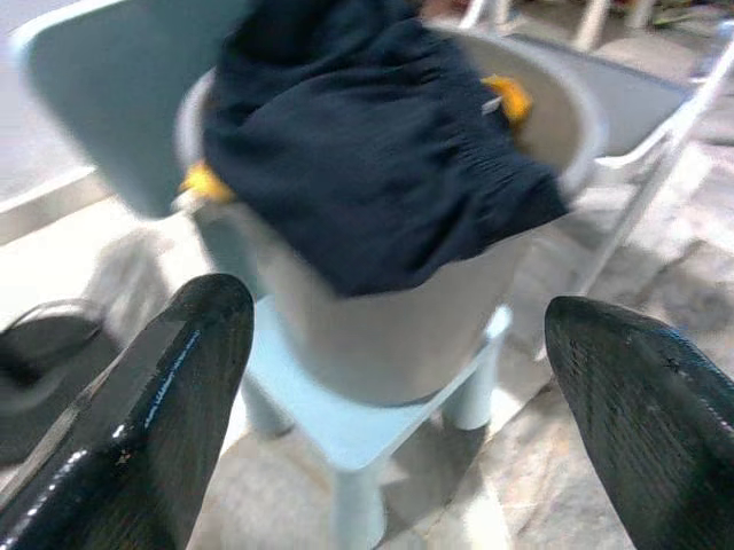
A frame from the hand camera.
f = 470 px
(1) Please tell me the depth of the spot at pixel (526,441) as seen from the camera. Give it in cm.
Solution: Somewhere near 80.1 cm.
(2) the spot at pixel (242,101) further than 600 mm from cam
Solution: No.
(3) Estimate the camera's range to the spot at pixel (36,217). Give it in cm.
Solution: 109.6 cm or so.
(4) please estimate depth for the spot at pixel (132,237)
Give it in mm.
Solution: Maybe 1092 mm.
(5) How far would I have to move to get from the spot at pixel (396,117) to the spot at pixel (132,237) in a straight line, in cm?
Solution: roughly 99.8 cm
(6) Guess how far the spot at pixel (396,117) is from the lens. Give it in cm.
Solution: It's 27.3 cm away.
